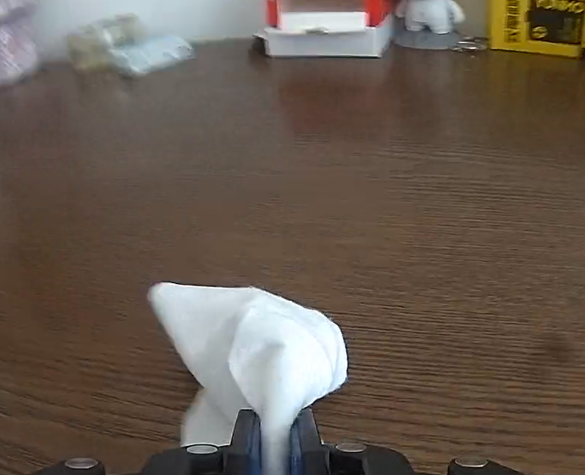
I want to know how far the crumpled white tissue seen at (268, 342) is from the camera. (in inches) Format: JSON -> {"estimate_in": 5.4}
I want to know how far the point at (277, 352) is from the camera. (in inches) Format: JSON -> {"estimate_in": 5.3}
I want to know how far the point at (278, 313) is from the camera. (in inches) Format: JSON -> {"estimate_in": 5.8}
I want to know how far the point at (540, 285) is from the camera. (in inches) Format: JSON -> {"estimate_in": 8.9}
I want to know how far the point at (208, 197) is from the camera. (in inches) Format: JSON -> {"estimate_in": 12.6}
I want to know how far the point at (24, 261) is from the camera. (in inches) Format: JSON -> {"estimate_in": 11.2}
